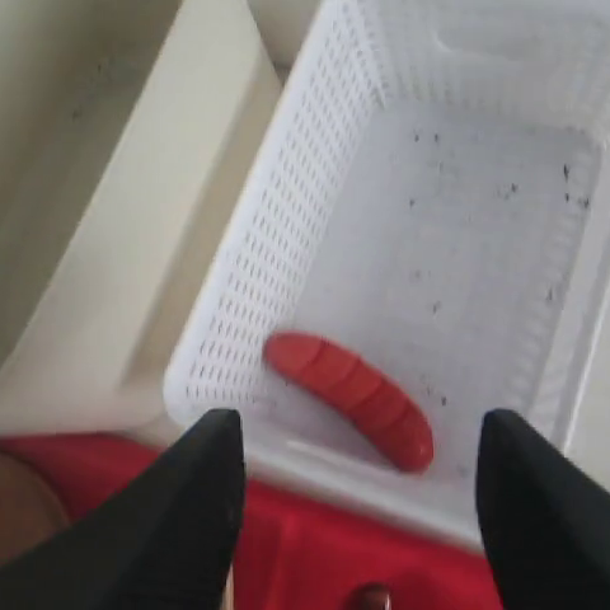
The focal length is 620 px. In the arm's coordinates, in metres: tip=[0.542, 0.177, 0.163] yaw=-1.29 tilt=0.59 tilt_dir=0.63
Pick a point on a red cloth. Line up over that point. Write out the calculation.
Red cloth: at (305, 552)
Going straight down, the gripper lands at: (440, 427)
Offset right in the image ≈ -0.061 m
Offset up in the image ≈ -0.055 m
Image right, in the arm's axes = (cos(yaw), sin(yaw)) = (cos(-1.29), sin(-1.29)) = (0.277, -0.961)
Image up, in the arm's axes = (-sin(yaw), cos(yaw)) = (0.961, 0.277)
Move = offset right × image right + offset up × image up = -0.061 × (0.277, -0.961) + (-0.055) × (0.961, 0.277) = (-0.070, 0.043) m
New position = tip + move = (0.542, 0.177) + (-0.070, 0.043) = (0.472, 0.220) m
Distance to move = √((-0.070)² + 0.043²) = 0.082 m
Lined up before the move (within 0.02 m)? 0.082 ≥ 0.02, so no
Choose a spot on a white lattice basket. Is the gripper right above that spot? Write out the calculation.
White lattice basket: at (430, 219)
Going straight down, the gripper lands at: (440, 427)
Offset right in the image ≈ -0.005 m
Offset up in the image ≈ 0.105 m
Image right, in the arm's axes = (cos(yaw), sin(yaw)) = (cos(-1.29), sin(-1.29)) = (0.277, -0.961)
Image up, in the arm's axes = (-sin(yaw), cos(yaw)) = (0.961, 0.277)
Move = offset right × image right + offset up × image up = -0.005 × (0.277, -0.961) + 0.105 × (0.961, 0.277) = (0.100, 0.034) m
New position = tip + move = (0.542, 0.177) + (0.100, 0.034) = (0.642, 0.211) m
Distance to move = √(0.100² + 0.034²) = 0.106 m
Lined up (within 0.02 m)? 0.106 ≥ 0.02, so no
